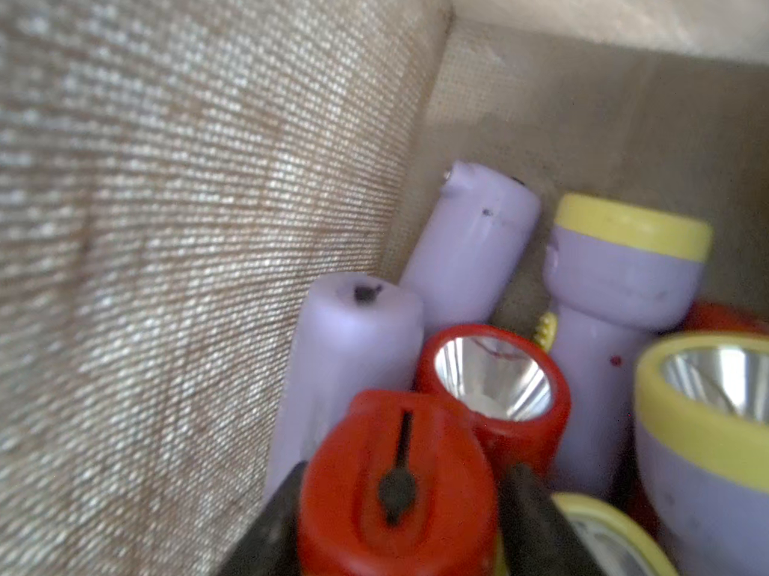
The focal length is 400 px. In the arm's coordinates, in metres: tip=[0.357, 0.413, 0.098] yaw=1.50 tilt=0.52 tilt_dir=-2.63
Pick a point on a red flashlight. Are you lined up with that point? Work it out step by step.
Red flashlight: pixel (394, 526)
Where the gripper would land: (418, 486)
Error right in the image: about 0.003 m
Error up in the image: about 0.007 m (measured parallel to the ground, though from here the point appears below the landing spot)
Image right, in the arm's axes = (cos(yaw), sin(yaw)) = (cos(1.50), sin(1.50)) = (0.071, 0.997)
Image up, in the arm's axes = (-sin(yaw), cos(yaw)) = (-0.997, 0.071)
Move = error right * image right + error up * image up = 0.003 * (0.071, 0.997) + 0.007 * (-0.997, 0.071) = (-0.007, 0.003) m
New position = tip + move = (0.357, 0.413) + (-0.007, 0.003) = (0.350, 0.416) m
Distance to move = sqrt((-0.007)^2 + 0.003^2) = 0.008 m
Lined up (within 0.02 m)? 0.008 < 0.02, so yes
